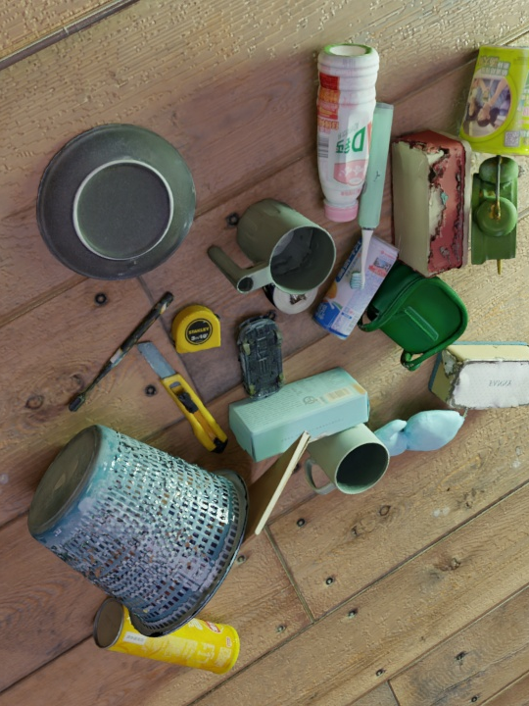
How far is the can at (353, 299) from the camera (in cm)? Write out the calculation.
Edges: (382, 239), (326, 331)
Actual span across the line of sight ~ 13.6 cm
Span in the image = sqrt((382 - 326)**2 + (331 - 239)**2) = 108 px
Focal length ~ 900 px
Depth = focal length * actual span / span in the image = 900 * 13.6 / 108 = 113.3 cm
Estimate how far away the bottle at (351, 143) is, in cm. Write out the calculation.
Edges: (349, 44), (344, 222)
Actual span across the line of sight ~ 20.5 cm
Span in the image = sqrt((349 - 344)**2 + (222 - 44)**2) = 178 px
Depth = focal length * actual span / span in the image = 900 * 20.5 / 178 = 103.7 cm
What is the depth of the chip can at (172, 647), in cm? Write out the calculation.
Edges: (94, 619), (239, 652)
Actual span across the line of sight ~ 21.2 cm
Span in the image = sqrt((239 - 94)**2 + (652 - 619)**2) = 149 px
Depth = focal length * actual span / span in the image = 900 * 21.2 / 149 = 128.1 cm
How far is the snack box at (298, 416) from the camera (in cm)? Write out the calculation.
Edges: (235, 436), (365, 389)
Actual span across the line of sight ~ 18.3 cm
Span in the image = sqrt((365 - 235)**2 + (436 - 389)**2) = 138 px
Depth = focal length * actual span / span in the image = 900 * 18.3 / 138 = 119.3 cm
